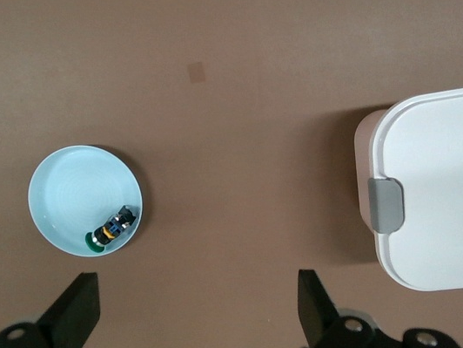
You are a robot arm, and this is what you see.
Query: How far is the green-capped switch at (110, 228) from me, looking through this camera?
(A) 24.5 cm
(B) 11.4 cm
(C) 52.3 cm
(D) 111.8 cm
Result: C
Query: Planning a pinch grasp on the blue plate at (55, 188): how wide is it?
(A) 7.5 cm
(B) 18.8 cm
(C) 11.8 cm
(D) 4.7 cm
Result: B
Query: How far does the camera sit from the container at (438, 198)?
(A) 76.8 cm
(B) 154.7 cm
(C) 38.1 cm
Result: C
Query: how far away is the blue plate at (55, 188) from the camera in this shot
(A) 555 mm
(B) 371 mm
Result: A
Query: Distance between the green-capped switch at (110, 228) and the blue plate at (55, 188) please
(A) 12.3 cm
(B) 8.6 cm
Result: A
